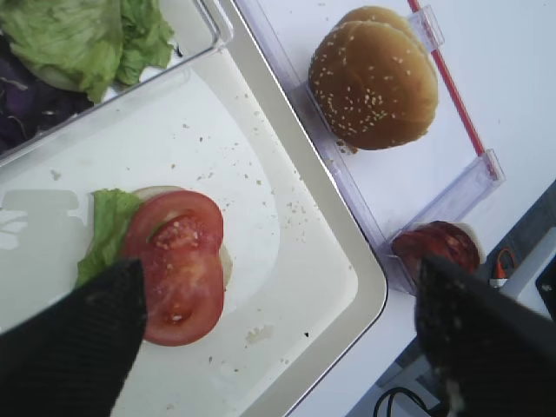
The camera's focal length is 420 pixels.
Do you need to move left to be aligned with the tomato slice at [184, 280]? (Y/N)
Y

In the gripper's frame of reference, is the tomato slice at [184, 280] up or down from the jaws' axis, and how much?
The up/down move of the end effector in its own frame that lines it up with the tomato slice at [184, 280] is 7.3 centimetres down.

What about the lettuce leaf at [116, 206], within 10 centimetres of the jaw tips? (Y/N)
N

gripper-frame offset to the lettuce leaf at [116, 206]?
Go 9.1 centimetres to the left, 2.7 centimetres down and 11.8 centimetres forward.

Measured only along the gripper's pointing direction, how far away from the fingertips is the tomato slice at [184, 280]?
Looks like 11.4 centimetres.

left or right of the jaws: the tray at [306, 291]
Looks like right.

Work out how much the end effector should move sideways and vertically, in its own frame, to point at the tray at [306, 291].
The in-plane displacement from the gripper axis to the tray at [306, 291] amounts to 2.2 centimetres to the right and 12.1 centimetres down.

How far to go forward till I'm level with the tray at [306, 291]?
17.0 centimetres ahead.

